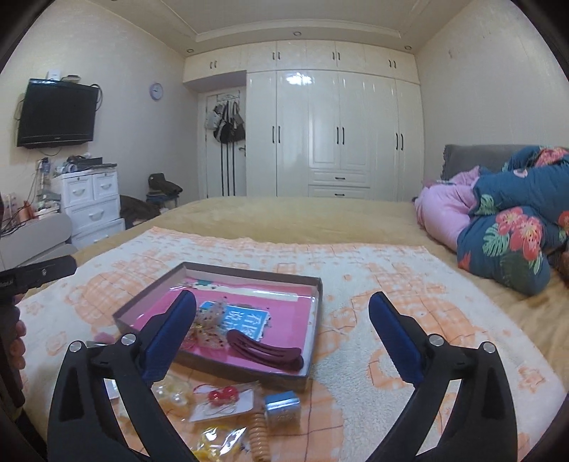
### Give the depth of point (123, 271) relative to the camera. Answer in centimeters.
44.5 centimeters

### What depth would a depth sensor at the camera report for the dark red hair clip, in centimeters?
25.5 centimeters

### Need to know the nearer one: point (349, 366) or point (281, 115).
Point (349, 366)

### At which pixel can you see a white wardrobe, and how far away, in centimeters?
(334, 135), 244.0 centimeters

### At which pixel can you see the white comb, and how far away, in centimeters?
I can't spot any white comb.

